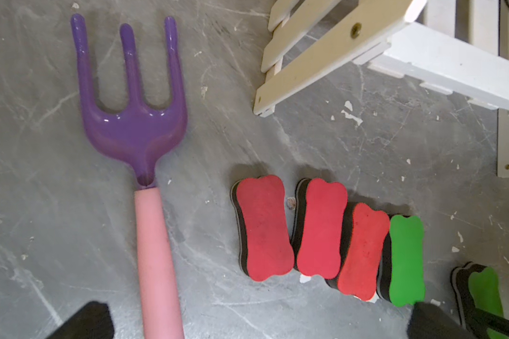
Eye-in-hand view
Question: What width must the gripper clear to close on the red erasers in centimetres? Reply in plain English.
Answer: The real width of the red erasers is roughly 3.7 centimeters.

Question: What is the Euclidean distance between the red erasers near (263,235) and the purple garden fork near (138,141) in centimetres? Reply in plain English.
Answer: A straight line from the red erasers to the purple garden fork would be 11.2 centimeters long.

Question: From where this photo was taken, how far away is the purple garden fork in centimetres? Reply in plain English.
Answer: The distance from the camera to the purple garden fork is 22.7 centimeters.

